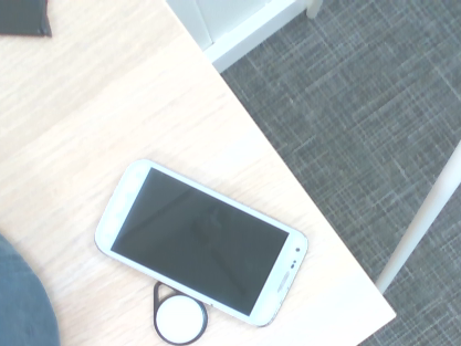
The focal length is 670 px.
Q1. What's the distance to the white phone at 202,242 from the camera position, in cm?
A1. Maybe 43.2 centimeters.

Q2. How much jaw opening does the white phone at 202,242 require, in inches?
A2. 2.6 inches, roughly.

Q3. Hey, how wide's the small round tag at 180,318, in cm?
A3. It measures about 3.7 centimeters.

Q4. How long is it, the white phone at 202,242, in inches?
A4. Around 5.1 inches, longest side.

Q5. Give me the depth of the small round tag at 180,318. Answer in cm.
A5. 43.7 centimeters.

